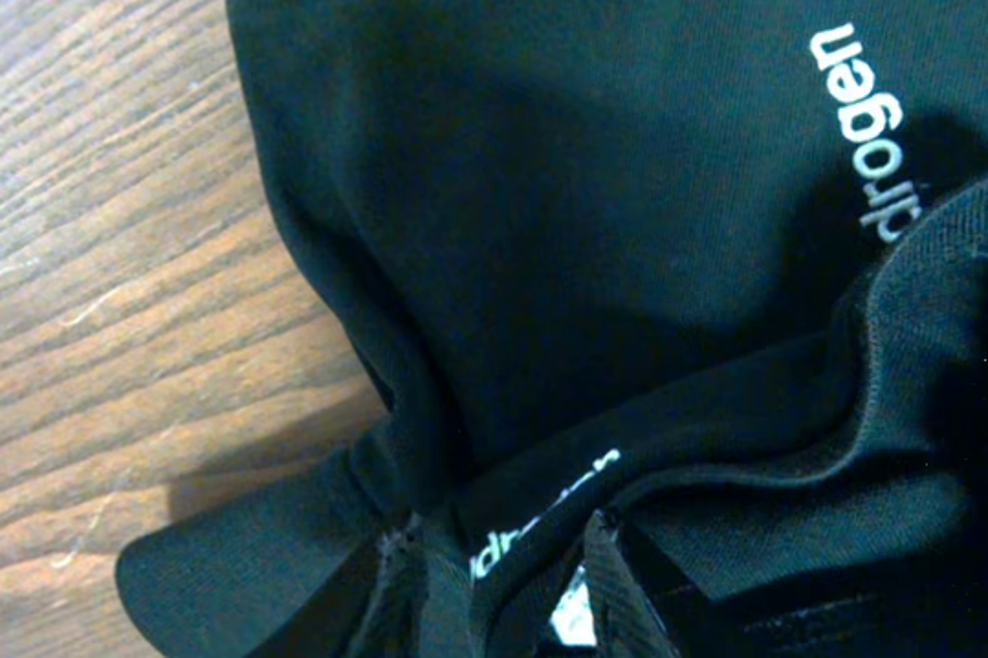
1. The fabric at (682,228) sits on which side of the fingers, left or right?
right
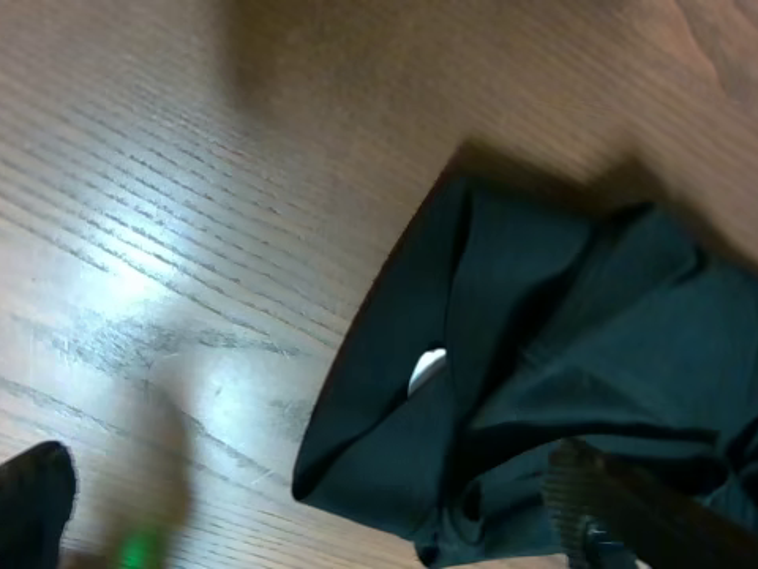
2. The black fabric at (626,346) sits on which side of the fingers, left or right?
right
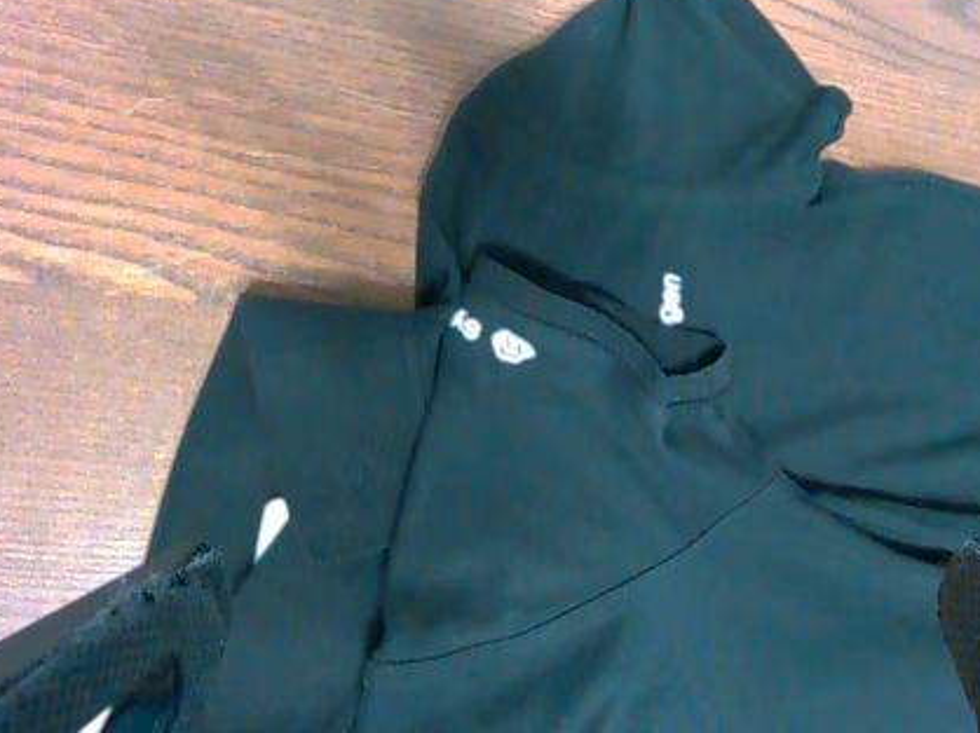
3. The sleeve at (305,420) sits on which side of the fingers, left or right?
left
